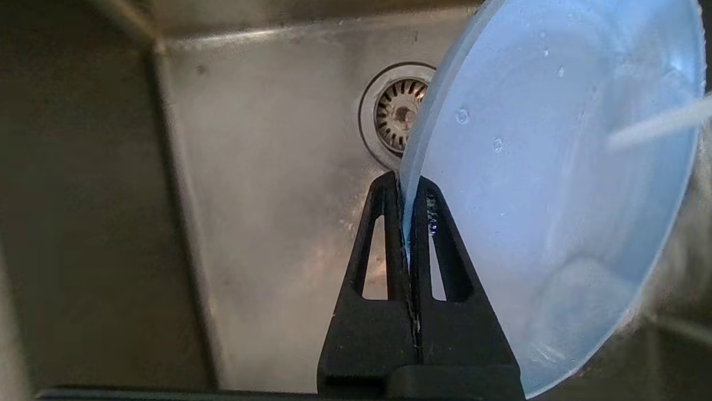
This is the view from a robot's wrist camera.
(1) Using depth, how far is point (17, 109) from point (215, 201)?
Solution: Just about 17.8 cm.
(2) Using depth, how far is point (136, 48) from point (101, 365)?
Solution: Just about 23.4 cm.
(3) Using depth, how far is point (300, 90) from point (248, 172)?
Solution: Just about 9.1 cm.
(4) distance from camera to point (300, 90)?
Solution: Maybe 35.7 cm.
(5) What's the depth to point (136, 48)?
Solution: It's roughly 30.0 cm from the lens.
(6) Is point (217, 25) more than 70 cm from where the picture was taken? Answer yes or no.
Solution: no
